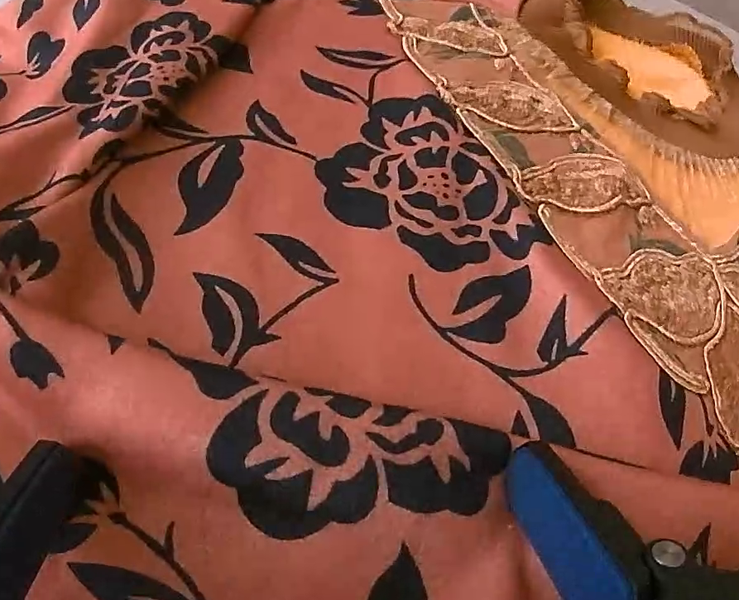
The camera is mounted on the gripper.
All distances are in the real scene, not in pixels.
Q1. Can you measure the spot at (252, 564) to the spot at (619, 475)?
A1. ~8.9 cm

Q2. Can you estimate how far the spot at (215, 529) is from the spot at (153, 178)?
A2. ~10.1 cm

Q3. From the camera's point of view, which is nearer: the spot at (153, 178) or the spot at (252, 564)?
A3. The spot at (252, 564)

Q4. Judge whether the spot at (455, 492) lies more than 6 cm away from the camera.
A4. Yes

Q5. Let me know the depth of the spot at (493, 477).
A5. ~11.0 cm

Q6. distance from camera to the spot at (229, 487)?
A6. ~9.6 cm

Q7. What's the depth of the spot at (619, 475) in this frame?
A7. ~11.1 cm

